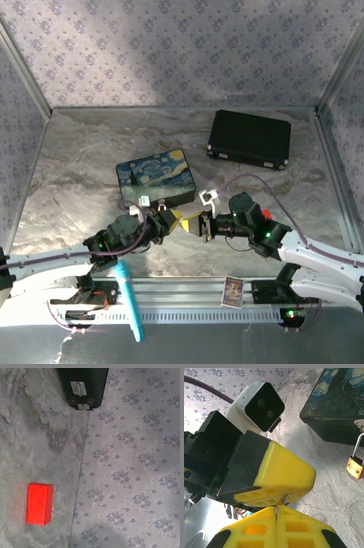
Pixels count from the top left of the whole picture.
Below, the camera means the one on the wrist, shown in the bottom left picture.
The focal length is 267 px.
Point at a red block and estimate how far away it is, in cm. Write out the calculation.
Location: (39, 503)
Endpoints: (38, 524), (41, 483)
Span in the image = √((41 - 38)² + (524 - 483)²) = 41 px
Real span ≈ 6.2 cm
Distance from the camera = focal length × real span / span in the image = 267 × 6.2 / 41 = 40.4 cm
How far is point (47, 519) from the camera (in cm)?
40.7
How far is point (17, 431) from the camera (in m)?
0.345
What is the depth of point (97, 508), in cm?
73.6
